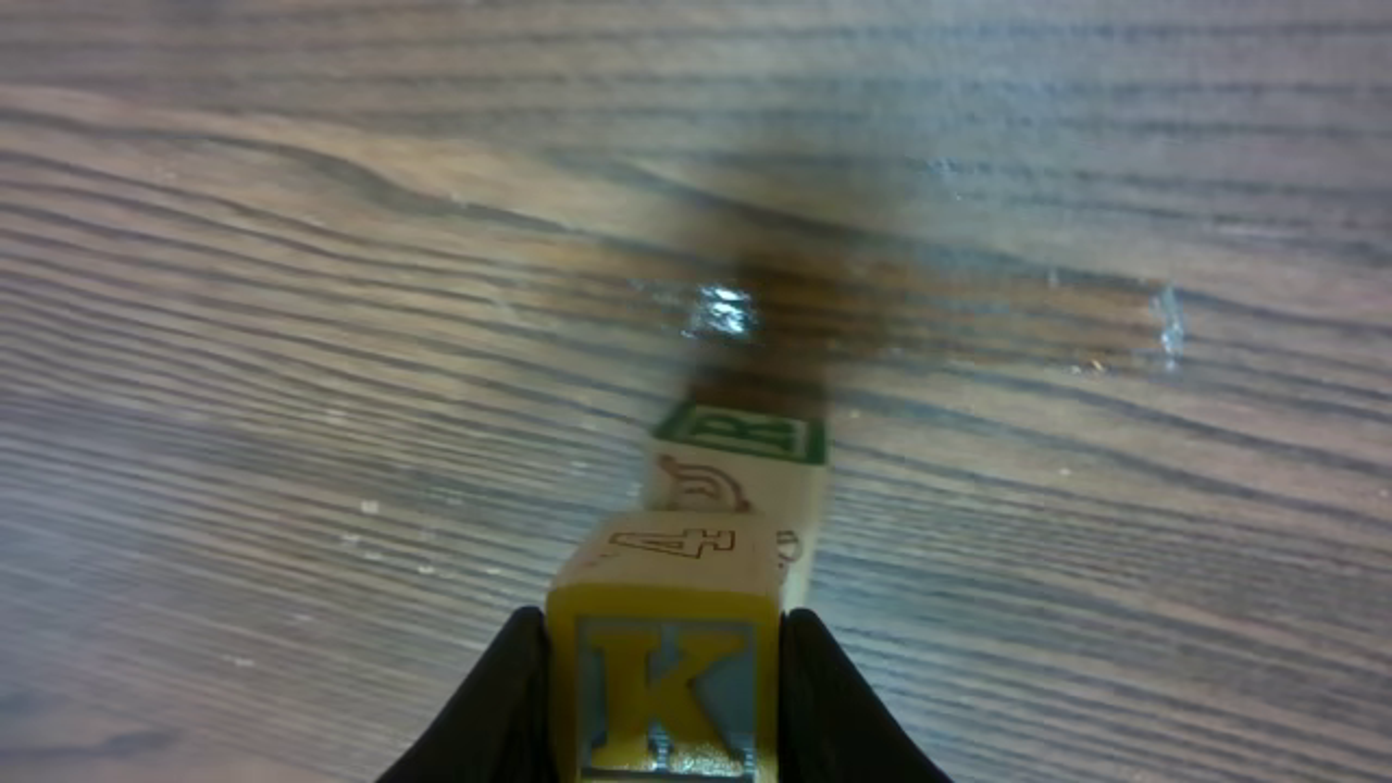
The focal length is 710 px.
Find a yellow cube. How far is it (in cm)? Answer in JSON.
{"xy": [664, 590], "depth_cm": 8.0}
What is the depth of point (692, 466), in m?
0.116
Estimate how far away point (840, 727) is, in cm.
6.4
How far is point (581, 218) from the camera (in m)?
0.142
